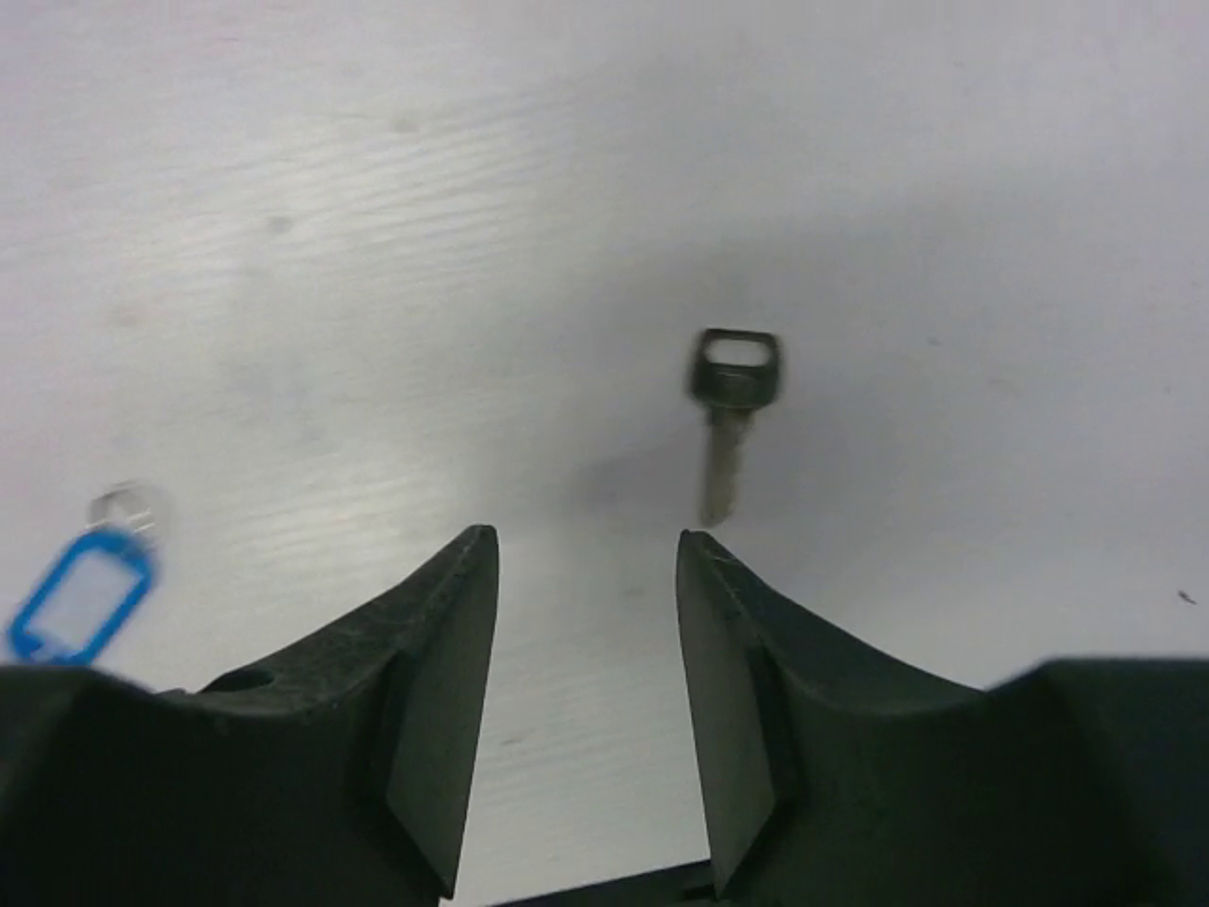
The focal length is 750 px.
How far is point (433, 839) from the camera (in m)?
0.092
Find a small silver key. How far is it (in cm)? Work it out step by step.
Position in the image: (737, 363)
Endpoints: (735, 331), (735, 496)
Span in pixels = 496 - 331 = 165 px
True span ≈ 4.3 cm
Distance from the camera = focal length * true span / span in pixels = 750 * 4.3 / 165 = 19.5 cm
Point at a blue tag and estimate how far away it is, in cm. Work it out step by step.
Position in the image: (99, 581)
Endpoints: (48, 574), (117, 629)
Span in pixels = sqrt((117 - 48)^2 + (629 - 574)^2) = 88 px
True span ≈ 2.3 cm
Distance from the camera = focal length * true span / span in pixels = 750 * 2.3 / 88 = 19.6 cm
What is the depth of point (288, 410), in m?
0.186
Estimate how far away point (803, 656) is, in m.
0.083
